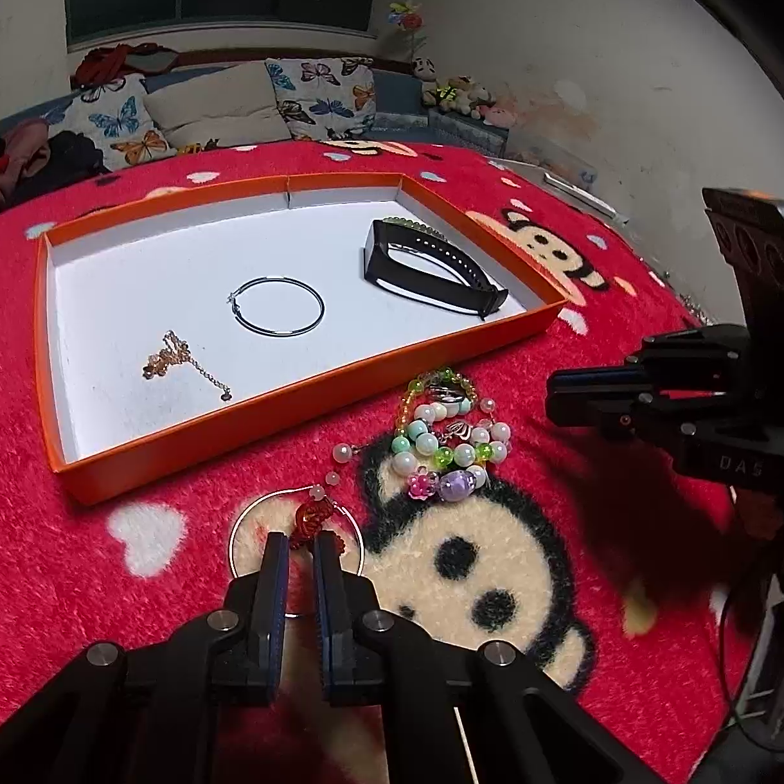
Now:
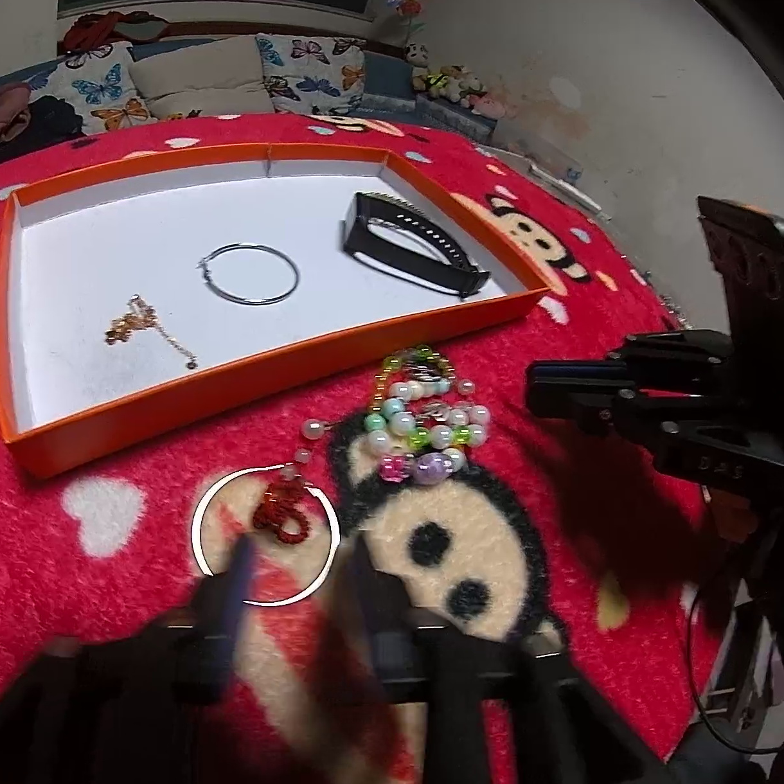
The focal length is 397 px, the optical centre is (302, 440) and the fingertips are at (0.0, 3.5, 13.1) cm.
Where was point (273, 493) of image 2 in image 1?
[305, 514]
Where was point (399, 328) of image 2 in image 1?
[422, 352]
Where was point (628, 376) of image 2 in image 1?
[647, 379]
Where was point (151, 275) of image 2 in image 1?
[183, 311]
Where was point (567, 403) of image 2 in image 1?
[586, 411]
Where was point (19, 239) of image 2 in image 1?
[53, 278]
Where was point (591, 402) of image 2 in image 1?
[611, 409]
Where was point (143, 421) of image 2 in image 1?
[183, 450]
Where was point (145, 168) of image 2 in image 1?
[170, 205]
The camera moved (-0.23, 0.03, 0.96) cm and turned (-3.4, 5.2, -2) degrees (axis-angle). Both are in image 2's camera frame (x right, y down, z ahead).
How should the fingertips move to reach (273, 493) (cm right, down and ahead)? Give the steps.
Same point in image 1: (305, 514)
Lens distortion: small
Corrected for the turn = (305, 514) rotated by (3.4, -5.2, 2) degrees = (267, 490)
Parallax in x = 267 - 273 = -6 px, too small to triangulate
Depth by eye ≈ 13.4 cm
Right of the camera = (x - centre x) × depth / focal length = (273 - 302) × 13.4 / 397 = -1.0 cm
Down from the camera = (y - centre y) × depth / focal length = (493 - 440) × 13.4 / 397 = 1.8 cm
Offset = (right, down, depth) - fingertips = (-1.0, 1.8, 13.4) - (0.0, 3.5, 13.1) = (-1.0, -1.7, 0.3) cm
Would closing now pinch that exact spot? maybe
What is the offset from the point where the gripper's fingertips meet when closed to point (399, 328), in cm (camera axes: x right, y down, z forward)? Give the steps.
Same point in image 1: (422, 352)
Lens distortion: too large to triangulate
Depth by eye ≈ 15.8 cm
Right of the camera ≈ 4.1 cm
Down from the camera ≈ -4.7 cm
Offset = (right, down, depth) - fingertips = (4.1, -4.7, 15.8) - (0.0, 3.5, 13.1) = (4.1, -8.2, 2.7) cm
Would closing now pinch that exact spot? no
